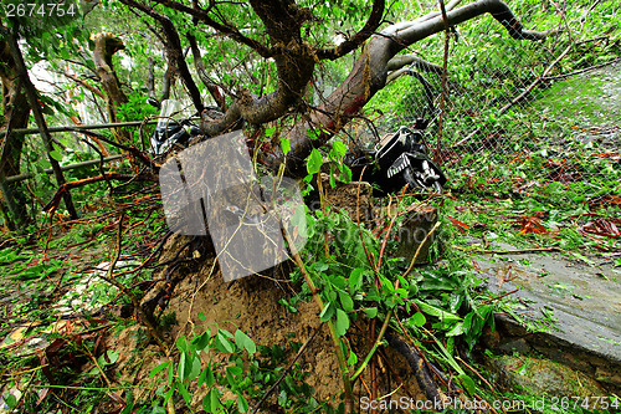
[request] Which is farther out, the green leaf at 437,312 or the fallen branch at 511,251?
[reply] fallen branch
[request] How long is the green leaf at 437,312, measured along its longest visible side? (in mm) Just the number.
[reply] 169
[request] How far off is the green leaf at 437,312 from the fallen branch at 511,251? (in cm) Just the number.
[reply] 75.2
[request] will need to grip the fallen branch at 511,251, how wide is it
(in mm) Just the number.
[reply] 19
